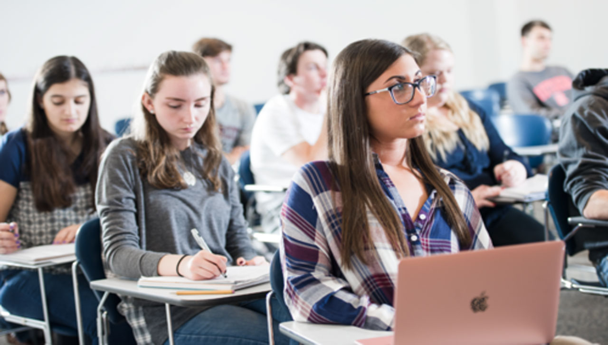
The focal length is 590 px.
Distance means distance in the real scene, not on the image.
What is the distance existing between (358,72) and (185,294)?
0.65 m

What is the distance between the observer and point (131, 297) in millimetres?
1710

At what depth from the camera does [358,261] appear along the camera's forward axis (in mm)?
1219

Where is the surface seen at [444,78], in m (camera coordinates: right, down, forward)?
(0.61, -0.41, 2.55)

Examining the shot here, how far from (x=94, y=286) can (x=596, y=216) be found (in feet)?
5.09

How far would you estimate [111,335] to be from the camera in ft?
6.59

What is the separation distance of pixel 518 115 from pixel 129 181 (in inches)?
128

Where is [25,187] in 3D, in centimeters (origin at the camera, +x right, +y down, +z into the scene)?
(-106, 6, 225)

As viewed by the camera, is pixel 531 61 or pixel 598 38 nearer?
pixel 531 61

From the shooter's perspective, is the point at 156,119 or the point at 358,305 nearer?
the point at 358,305

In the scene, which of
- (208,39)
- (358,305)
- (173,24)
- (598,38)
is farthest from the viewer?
(598,38)

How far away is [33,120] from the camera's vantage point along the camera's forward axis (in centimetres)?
231

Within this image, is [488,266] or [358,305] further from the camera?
[358,305]

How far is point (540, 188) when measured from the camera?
2.41 meters

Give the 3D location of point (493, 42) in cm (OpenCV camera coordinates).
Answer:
(243, -167, 756)

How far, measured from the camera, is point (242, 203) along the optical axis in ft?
12.4

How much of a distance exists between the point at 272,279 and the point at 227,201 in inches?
28.2

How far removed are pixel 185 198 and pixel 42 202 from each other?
74 cm

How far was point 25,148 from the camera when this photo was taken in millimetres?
2258

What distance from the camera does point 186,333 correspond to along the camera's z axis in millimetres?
1542

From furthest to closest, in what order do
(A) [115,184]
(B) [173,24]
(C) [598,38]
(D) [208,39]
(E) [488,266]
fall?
(C) [598,38]
(B) [173,24]
(D) [208,39]
(A) [115,184]
(E) [488,266]

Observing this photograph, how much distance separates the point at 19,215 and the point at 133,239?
0.80m

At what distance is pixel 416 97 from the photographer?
1271mm
